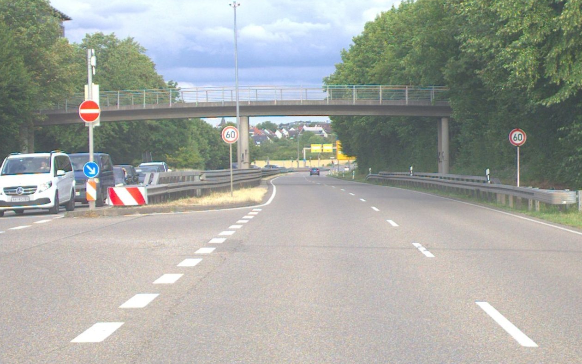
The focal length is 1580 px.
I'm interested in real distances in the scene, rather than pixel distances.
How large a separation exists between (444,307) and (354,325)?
2.08 meters

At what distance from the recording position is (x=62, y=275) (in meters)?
20.7

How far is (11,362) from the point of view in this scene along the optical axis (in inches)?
467

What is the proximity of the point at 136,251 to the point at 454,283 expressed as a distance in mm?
8204

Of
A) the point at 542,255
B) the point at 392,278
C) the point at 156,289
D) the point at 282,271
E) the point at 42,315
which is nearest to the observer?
the point at 42,315

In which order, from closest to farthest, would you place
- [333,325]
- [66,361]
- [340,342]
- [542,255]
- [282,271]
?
[66,361]
[340,342]
[333,325]
[282,271]
[542,255]

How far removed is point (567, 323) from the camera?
48.3ft

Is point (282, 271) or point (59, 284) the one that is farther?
point (282, 271)

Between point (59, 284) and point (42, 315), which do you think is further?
point (59, 284)

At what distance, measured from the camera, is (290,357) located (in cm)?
1209

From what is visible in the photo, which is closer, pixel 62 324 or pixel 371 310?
pixel 62 324

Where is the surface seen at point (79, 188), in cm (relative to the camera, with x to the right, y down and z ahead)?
(-658, 21, 4948)

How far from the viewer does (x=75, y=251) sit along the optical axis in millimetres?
26495

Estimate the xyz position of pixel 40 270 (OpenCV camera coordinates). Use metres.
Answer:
(-3.40, 1.19, 21.58)

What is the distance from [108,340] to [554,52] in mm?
36220

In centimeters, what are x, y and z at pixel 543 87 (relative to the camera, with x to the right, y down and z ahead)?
(761, -282, 4739)

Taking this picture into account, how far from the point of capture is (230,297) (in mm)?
17241

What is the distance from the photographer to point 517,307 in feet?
53.3

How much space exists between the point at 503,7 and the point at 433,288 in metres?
30.1

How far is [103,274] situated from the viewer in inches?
817

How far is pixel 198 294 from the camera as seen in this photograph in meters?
17.8

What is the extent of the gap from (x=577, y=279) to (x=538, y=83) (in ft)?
94.4

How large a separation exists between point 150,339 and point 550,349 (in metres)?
3.36
